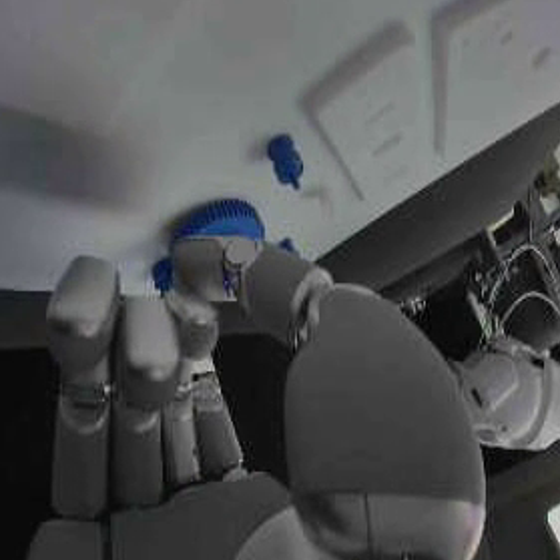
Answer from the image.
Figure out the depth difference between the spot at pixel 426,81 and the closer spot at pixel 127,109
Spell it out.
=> Forty millimetres.
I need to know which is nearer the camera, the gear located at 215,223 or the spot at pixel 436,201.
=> The gear located at 215,223.
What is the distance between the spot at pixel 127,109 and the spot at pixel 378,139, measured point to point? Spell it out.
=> One hundred twenty-four millimetres.
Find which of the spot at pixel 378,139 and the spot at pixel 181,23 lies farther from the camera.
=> The spot at pixel 378,139.
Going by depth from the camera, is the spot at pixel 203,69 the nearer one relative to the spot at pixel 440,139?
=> Yes.
